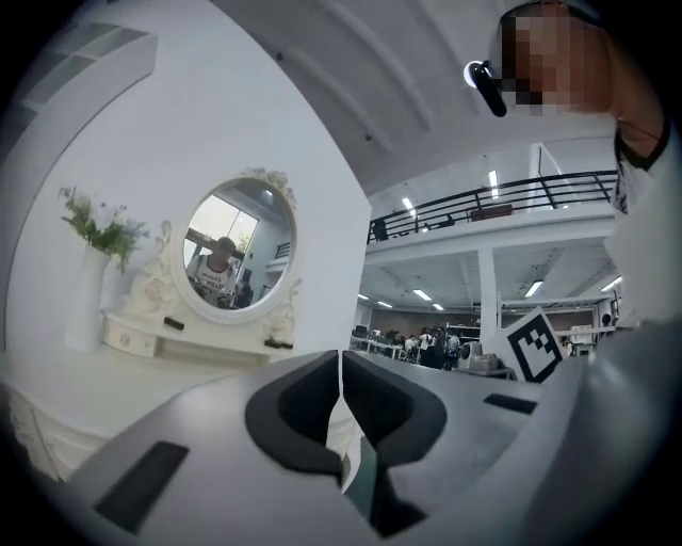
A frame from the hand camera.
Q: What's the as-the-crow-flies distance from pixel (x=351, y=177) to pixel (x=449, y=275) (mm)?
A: 2952 millimeters
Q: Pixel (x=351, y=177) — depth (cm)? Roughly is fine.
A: 119 centimeters
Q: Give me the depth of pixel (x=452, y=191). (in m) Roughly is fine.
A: 3.66 meters
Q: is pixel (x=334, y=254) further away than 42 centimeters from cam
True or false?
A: true
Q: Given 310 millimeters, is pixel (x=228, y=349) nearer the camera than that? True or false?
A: false
